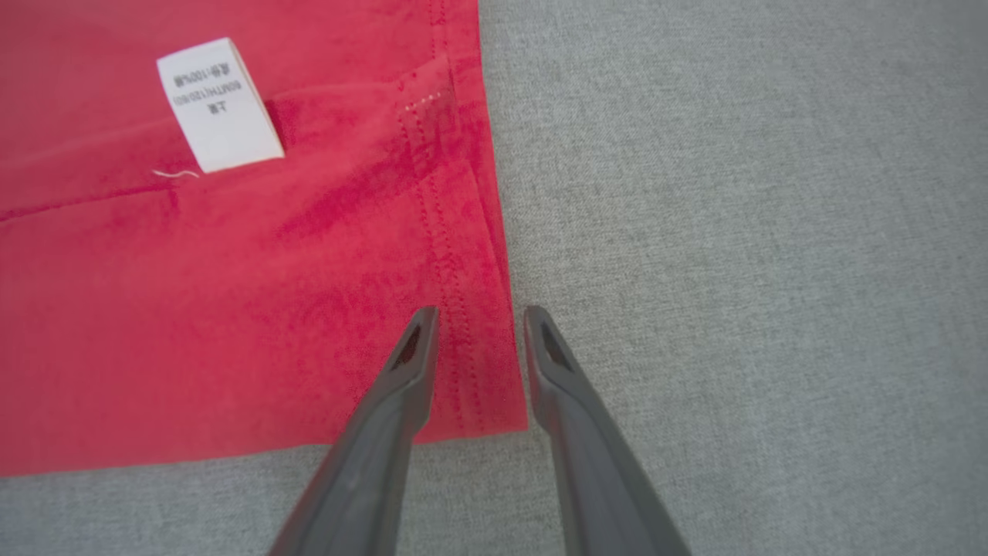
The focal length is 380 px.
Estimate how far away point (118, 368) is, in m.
0.110
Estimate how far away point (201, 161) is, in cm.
11.8
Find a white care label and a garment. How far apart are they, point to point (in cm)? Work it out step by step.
White care label: pixel (218, 106), depth: about 10.9 cm
Garment: pixel (214, 294), depth: about 11.6 cm
Difference in the image plane: about 5.6 cm
Depth difference = 11.6 - 10.9 = 0.7 cm
Straight-line distance = sqrt(difference in the image plane^2 + depth difference^2) = sqrt(5.6^2 + 0.7^2) = 5.6 cm
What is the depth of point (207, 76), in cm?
10.4
